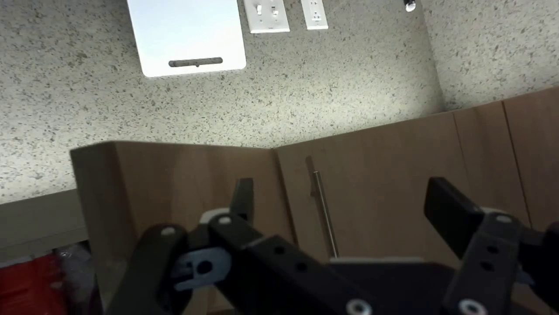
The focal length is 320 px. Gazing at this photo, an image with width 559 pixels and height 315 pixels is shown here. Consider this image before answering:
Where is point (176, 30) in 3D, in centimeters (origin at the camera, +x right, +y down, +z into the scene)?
(-23.5, -28.5, 71.5)

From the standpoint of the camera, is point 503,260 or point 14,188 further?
point 14,188

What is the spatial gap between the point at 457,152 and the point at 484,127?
0.095 metres

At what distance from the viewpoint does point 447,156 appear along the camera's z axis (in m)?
0.649

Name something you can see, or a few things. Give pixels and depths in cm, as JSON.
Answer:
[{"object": "bar handle", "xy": [326, 214], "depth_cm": 53.0}]

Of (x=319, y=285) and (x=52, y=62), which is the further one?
(x=52, y=62)

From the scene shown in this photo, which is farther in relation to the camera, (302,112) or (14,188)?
(302,112)

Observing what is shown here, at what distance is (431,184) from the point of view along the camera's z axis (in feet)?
0.511

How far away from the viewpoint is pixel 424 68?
3.478 feet

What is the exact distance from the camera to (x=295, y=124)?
33.65 inches

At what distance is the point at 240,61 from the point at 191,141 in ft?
0.759

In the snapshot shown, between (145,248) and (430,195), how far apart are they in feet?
0.424

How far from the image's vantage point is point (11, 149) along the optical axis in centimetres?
61.3

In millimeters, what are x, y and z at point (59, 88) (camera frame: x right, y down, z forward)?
(-451, -142, 652)

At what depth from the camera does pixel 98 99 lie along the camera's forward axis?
2.227 feet

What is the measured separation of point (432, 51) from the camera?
108.4 centimetres

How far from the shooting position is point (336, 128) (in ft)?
2.966

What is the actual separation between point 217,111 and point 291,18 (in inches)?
13.28
